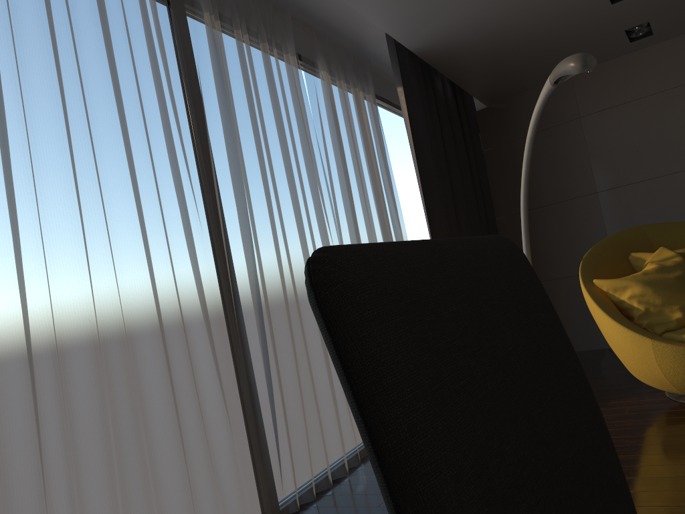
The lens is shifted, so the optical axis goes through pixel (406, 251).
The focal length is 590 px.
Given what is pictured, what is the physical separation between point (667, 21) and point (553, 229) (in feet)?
6.48

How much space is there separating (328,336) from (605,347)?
5.39 meters

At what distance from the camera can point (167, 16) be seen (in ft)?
8.50

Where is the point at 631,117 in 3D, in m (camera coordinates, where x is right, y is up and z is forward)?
(1.94, 1.16, 5.11)

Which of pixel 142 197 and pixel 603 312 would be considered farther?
pixel 603 312

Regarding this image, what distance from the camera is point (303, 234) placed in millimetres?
3175

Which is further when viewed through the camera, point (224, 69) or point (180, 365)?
point (224, 69)

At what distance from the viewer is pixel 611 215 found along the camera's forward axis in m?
5.22

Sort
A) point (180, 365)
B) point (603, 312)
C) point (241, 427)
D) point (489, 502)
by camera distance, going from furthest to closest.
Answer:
point (603, 312) > point (241, 427) > point (180, 365) > point (489, 502)

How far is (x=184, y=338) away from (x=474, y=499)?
216 centimetres

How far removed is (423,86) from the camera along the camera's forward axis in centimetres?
450

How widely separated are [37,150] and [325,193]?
179 cm

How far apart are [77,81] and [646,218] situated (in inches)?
174

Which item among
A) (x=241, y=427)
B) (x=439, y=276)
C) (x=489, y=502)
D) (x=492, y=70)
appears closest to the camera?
(x=489, y=502)

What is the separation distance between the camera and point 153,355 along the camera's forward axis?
2.13 metres

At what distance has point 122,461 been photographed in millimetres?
1963

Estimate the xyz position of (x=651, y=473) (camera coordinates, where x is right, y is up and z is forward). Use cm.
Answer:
(97, -89, 234)

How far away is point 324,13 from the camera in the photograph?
12.0 feet

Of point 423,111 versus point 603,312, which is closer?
point 603,312

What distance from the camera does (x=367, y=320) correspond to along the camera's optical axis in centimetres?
33

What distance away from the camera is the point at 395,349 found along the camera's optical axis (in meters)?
0.34

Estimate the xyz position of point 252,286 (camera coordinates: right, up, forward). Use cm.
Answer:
(-71, -16, 269)

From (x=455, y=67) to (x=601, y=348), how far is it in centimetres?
281
